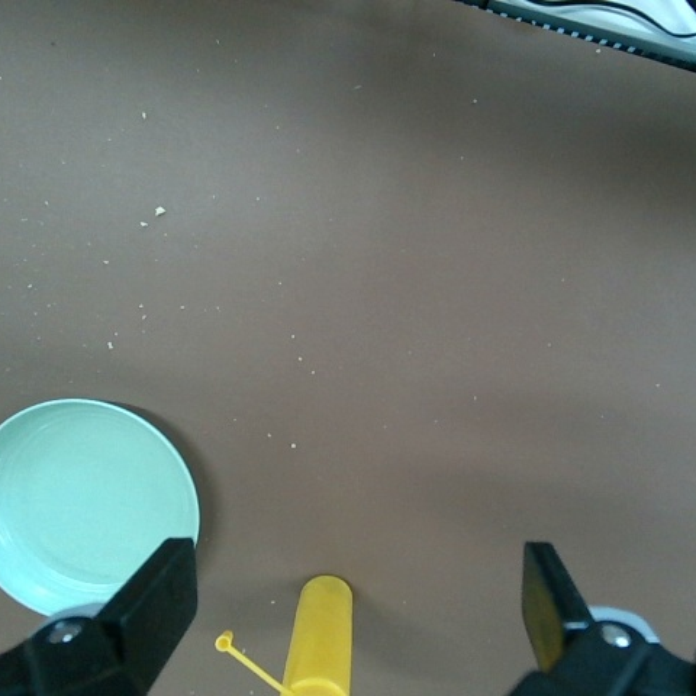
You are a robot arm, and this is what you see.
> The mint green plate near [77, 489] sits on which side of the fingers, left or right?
left
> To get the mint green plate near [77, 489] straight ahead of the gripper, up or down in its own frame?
down
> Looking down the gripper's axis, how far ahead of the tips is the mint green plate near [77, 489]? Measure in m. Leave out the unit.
0.321
